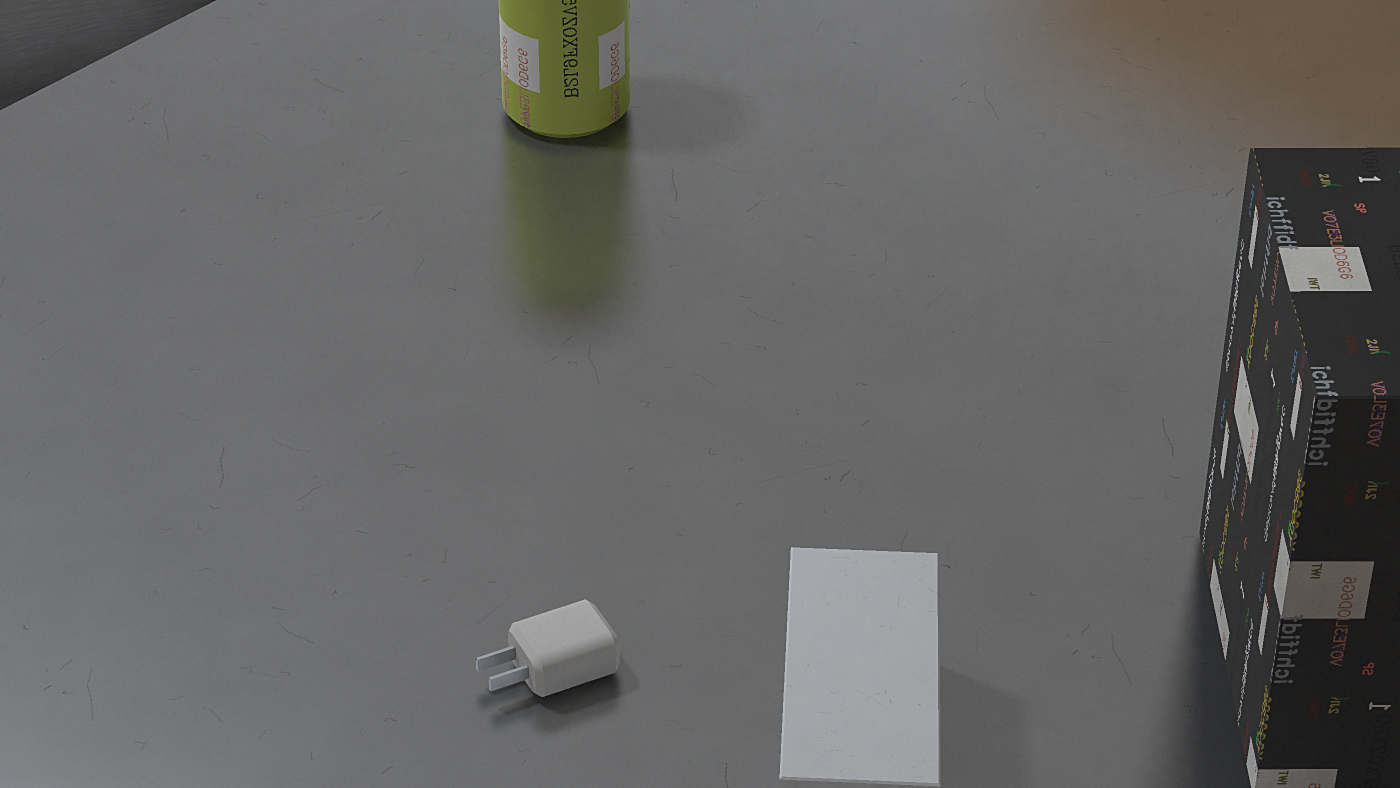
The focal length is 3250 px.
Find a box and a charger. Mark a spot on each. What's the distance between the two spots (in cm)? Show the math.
Box: pixel (862, 670), depth ≈ 122.5 cm
Charger: pixel (556, 650), depth ≈ 128.8 cm
Difference across the image ≈ 11.8 cm
Depth difference = 128.8 − 122.5 = 6.3 cm
Total distance = √(difference across the image² + depth difference²) = √(11.8² + 6.3²) = 13.4 cm
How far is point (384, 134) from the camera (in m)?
1.62
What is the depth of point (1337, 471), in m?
1.15
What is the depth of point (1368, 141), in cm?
161.7
